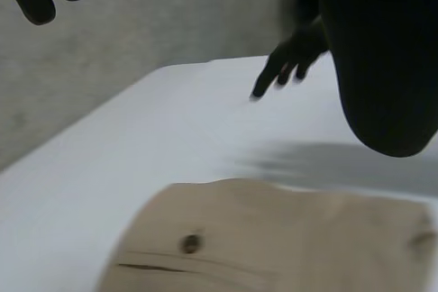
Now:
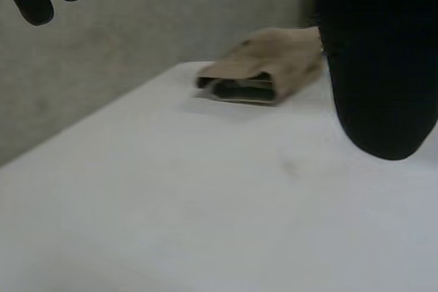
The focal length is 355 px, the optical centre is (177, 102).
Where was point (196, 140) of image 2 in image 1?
[176, 148]
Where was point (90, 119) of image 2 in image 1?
[71, 130]
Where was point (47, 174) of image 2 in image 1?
[27, 190]
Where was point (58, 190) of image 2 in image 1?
[37, 207]
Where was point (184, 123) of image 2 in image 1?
[164, 130]
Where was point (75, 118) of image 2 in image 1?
[56, 130]
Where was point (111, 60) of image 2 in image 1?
[90, 69]
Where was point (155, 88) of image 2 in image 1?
[136, 95]
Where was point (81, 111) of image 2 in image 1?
[62, 122]
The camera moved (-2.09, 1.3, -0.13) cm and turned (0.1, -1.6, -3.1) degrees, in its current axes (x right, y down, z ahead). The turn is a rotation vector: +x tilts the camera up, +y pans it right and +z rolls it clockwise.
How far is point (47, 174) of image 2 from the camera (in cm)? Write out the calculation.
Match in image 1: (27, 190)
Lens distortion: small
With the camera's turn undone = (27, 190) rotated by (-0.1, 1.6, 3.1) degrees = (34, 182)
Shift in x = 34 - 47 = -13 px
Pixels from centre = 34 - 177 = -143 px
Depth = (focal length * move right - pixels from centre * move ahead) / shift = (355 * (-2.09) - (-143) * (-0.13)) / (-13) = (-741.95 - 18.59) / (-13) = -760.54 / (-13) = 58.5 cm
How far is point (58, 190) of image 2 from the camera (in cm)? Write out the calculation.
Match in image 1: (37, 207)
Lens distortion: small
With the camera's turn undone = (37, 207) rotated by (-0.1, 1.6, 3.1) degrees = (43, 199)
Shift in x = 43 - 58 = -15 px
Pixels from centre = 43 - 177 = -134 px
Depth = (focal length * move right - pixels from centre * move ahead) / shift = (355 * (-2.09) - (-134) * (-0.13)) / (-15) = (-741.95 - 17.42) / (-15) = -759.37 / (-15) = 50.6 cm
